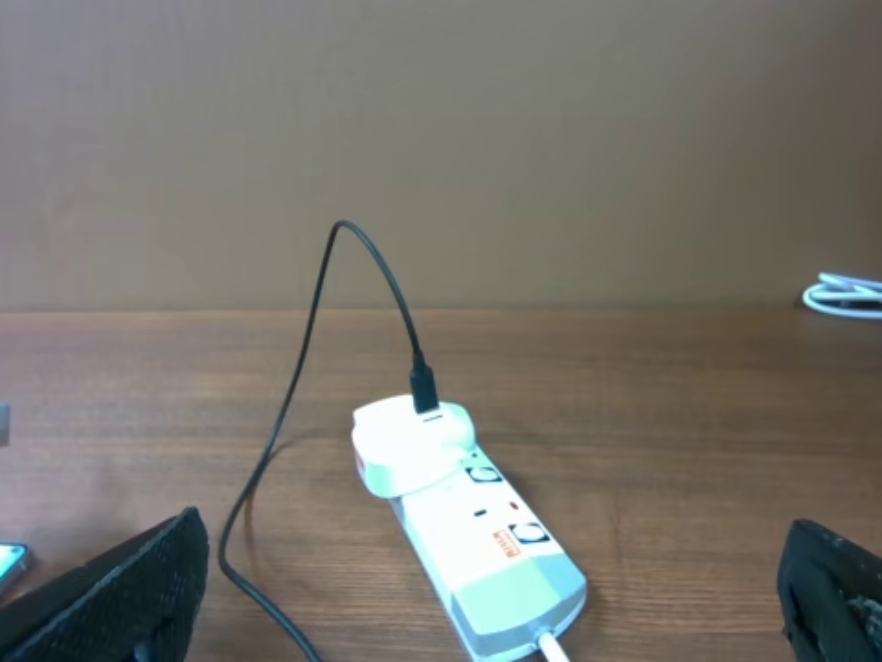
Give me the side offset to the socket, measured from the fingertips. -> 1.8 cm to the left
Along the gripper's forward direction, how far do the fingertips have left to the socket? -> 16.7 cm
